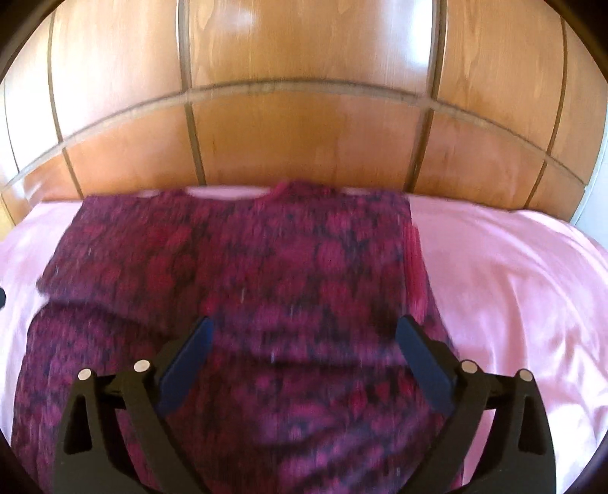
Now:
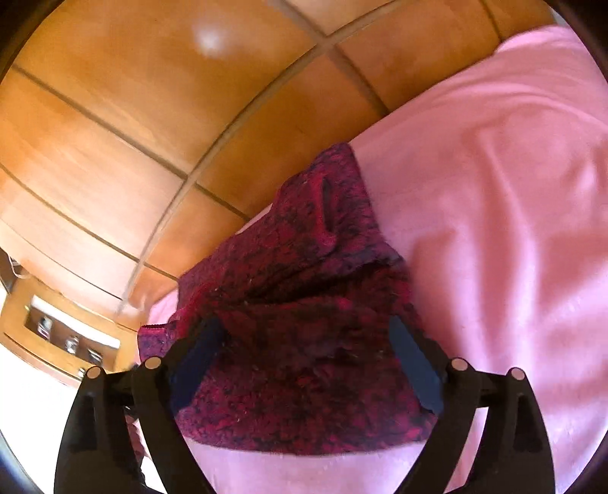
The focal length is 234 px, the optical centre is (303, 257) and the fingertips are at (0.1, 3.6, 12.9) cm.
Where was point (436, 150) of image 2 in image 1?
[470, 266]
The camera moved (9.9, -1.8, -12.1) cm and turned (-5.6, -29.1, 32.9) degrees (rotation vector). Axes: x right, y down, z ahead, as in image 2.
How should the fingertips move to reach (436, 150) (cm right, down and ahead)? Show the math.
Match in image 1: (470, 266)
Lens distortion: too large to triangulate
Depth by eye ≈ 20.5 cm
Right of the camera ≈ 14.5 cm
Down from the camera ≈ -11.7 cm
Offset = (right, down, depth) - fingertips = (14.5, -11.7, 20.5) - (0.1, 3.6, 12.9) = (14.4, -15.3, 7.6) cm
Would closing now pinch that exact spot? no
